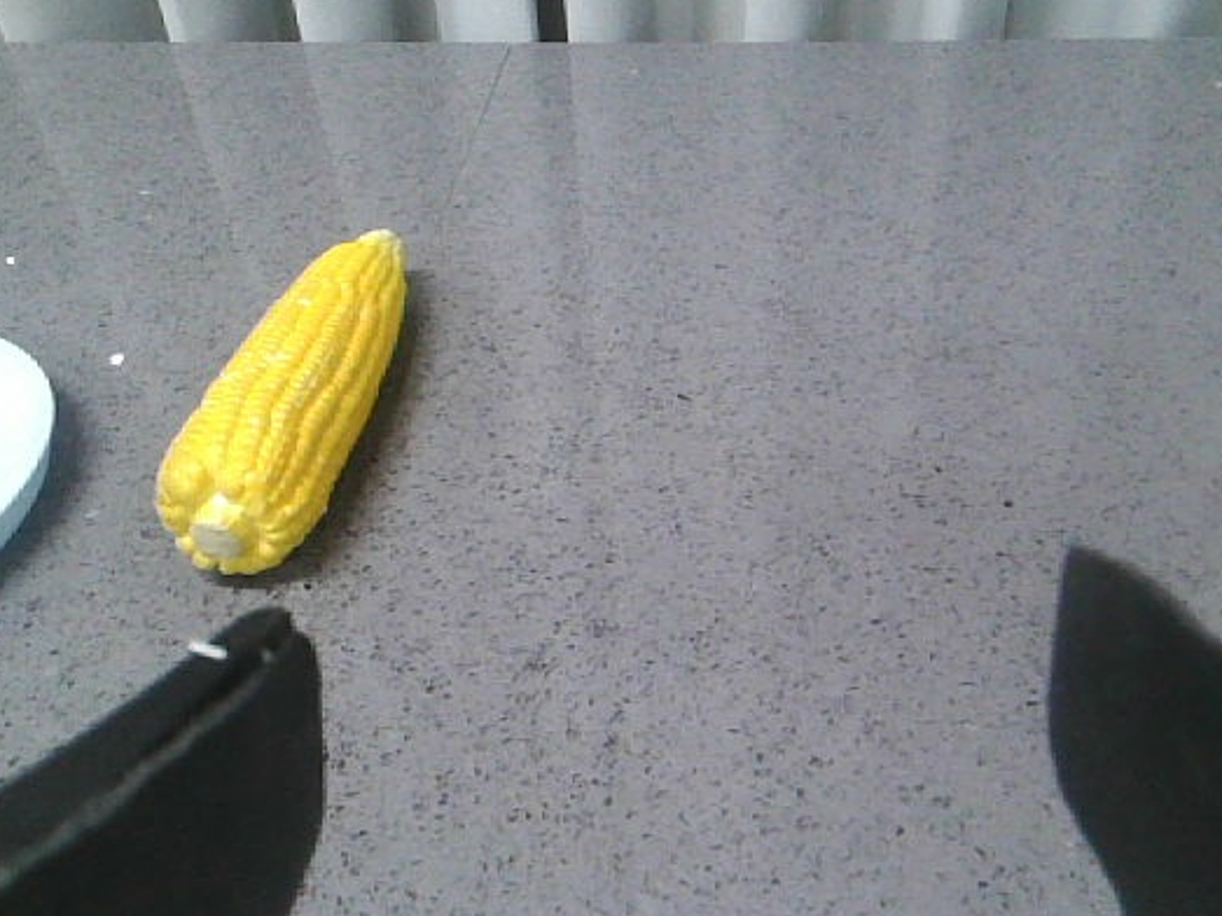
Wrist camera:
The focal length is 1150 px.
Operator: Would cropping away the left half of the photo leave the corn in it? Return JSON.
Robot: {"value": "no"}
Operator: Suppose a fan blew on the corn from the side that faces away from the centre of the picture. Which way would it get pushed, left or right? Return JSON.
Robot: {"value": "right"}
